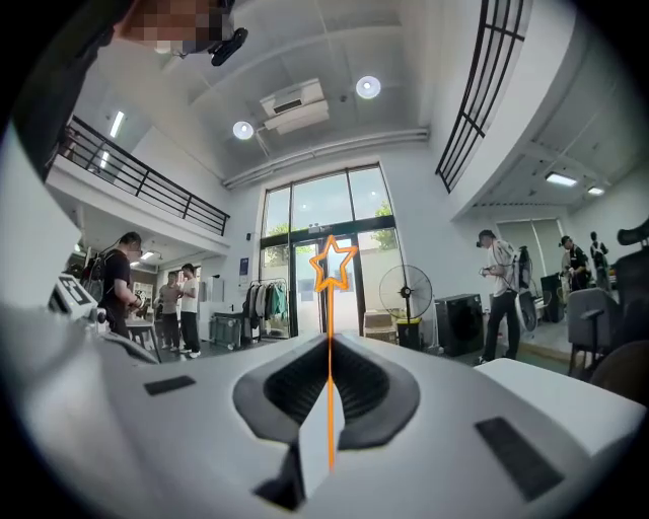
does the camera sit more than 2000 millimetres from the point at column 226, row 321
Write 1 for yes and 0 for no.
1
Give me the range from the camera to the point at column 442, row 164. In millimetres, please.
2840 millimetres.
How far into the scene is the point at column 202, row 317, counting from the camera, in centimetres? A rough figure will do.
321 centimetres.
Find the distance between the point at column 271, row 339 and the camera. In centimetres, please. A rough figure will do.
349 centimetres.
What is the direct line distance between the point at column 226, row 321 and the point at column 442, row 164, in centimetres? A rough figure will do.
633 centimetres.
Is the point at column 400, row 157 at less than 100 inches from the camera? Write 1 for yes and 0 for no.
0
